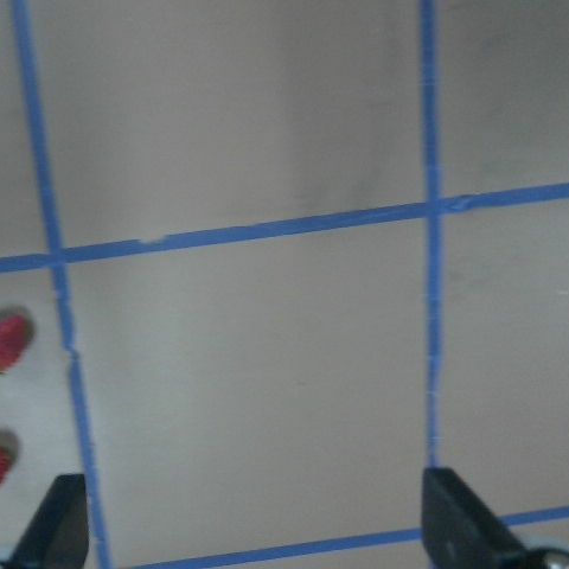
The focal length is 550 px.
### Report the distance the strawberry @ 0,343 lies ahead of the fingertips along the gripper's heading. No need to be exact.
about 0.18 m

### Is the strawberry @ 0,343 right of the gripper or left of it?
left

